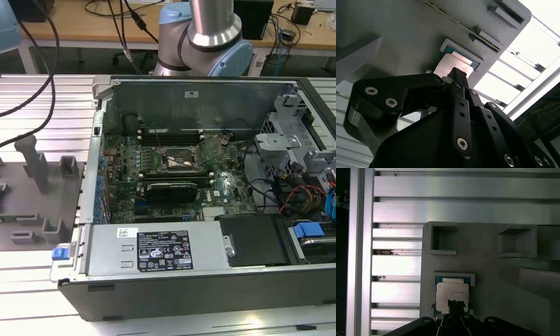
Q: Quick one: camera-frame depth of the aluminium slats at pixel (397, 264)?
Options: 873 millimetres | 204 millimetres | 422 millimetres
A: 204 millimetres
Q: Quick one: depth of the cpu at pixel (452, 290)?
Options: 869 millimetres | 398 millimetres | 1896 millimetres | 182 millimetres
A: 182 millimetres
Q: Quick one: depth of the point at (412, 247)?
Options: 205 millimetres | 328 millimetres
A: 205 millimetres
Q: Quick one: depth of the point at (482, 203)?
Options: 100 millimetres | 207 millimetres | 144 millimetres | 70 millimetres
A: 207 millimetres
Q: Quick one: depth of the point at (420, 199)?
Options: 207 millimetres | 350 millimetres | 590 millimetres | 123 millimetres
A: 207 millimetres
